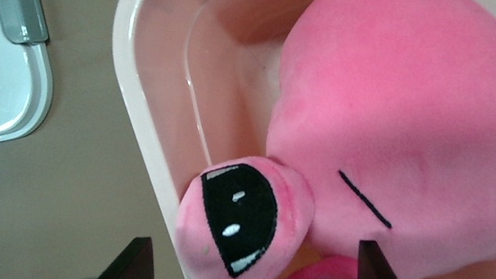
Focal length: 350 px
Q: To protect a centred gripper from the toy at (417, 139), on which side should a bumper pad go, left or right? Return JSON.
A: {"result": "right"}
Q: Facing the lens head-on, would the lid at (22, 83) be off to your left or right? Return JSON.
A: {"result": "right"}
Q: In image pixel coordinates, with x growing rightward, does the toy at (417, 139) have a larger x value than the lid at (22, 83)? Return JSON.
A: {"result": "yes"}
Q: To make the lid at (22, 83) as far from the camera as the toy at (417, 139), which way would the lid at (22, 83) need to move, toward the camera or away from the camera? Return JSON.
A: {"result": "toward the camera"}
